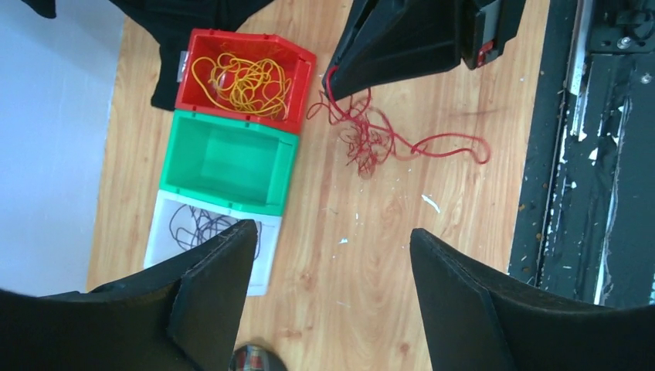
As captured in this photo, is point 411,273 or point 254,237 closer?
point 254,237

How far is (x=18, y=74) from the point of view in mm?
479

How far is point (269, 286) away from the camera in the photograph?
526 mm

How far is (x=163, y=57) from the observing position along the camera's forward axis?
0.58 meters

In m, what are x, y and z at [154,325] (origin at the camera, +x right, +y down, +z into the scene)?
(-0.036, 0.028, 0.067)

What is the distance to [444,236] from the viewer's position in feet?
1.51

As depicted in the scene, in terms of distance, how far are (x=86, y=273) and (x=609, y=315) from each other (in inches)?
30.66

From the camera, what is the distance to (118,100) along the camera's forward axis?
614 mm

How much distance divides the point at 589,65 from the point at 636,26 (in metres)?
0.06

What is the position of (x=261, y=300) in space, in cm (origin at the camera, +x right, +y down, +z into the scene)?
(-11.4, 17.7, 52.9)

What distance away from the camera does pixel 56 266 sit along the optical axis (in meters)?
0.57

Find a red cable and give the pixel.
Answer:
(371,140)

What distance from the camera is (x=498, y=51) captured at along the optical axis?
17.2 cm

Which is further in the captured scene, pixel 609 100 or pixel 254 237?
pixel 609 100

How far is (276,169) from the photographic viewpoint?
47.8 centimetres

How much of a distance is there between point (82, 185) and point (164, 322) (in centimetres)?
66.4

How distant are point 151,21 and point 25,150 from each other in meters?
0.28

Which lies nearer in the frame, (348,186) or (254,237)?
(254,237)
